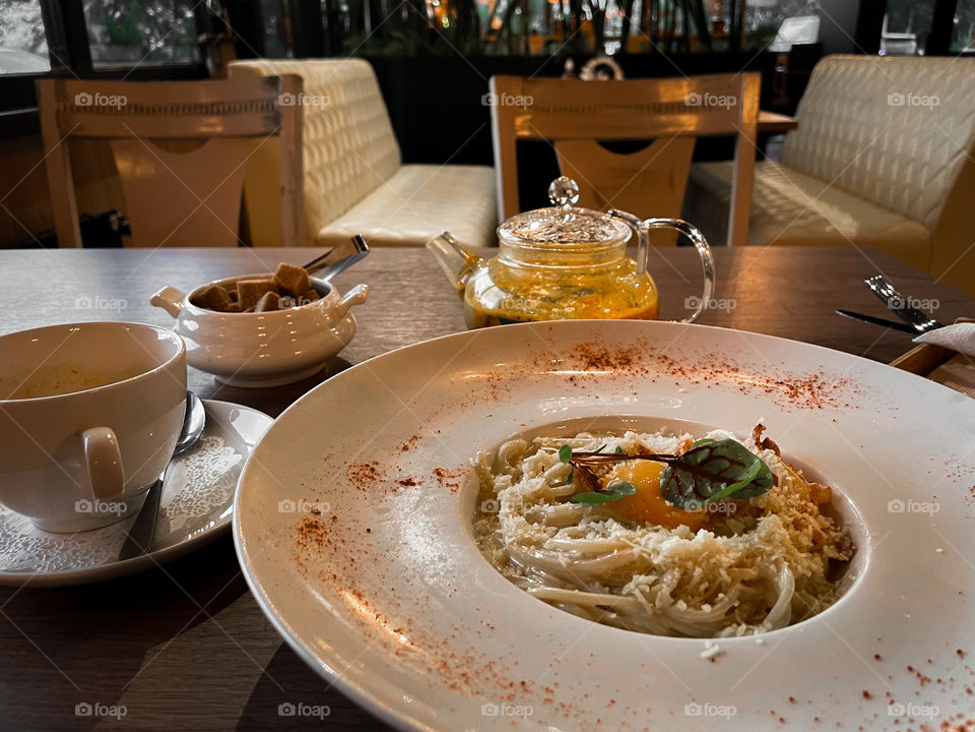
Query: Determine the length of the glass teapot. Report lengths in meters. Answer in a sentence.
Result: A ruler laid along the glass teapot would read about 0.203m.
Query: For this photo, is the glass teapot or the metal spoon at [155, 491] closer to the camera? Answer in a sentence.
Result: Between the glass teapot and the metal spoon at [155, 491], the one closer to the camera is the metal spoon.
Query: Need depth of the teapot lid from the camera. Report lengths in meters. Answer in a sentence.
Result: The z-distance from the camera to the teapot lid is 0.731m.
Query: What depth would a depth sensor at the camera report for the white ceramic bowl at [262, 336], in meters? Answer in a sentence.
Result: The white ceramic bowl at [262, 336] sits 0.692m from the camera.
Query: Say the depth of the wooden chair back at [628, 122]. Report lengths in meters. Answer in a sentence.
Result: The estimated depth of the wooden chair back at [628, 122] from the camera is 1.365m.
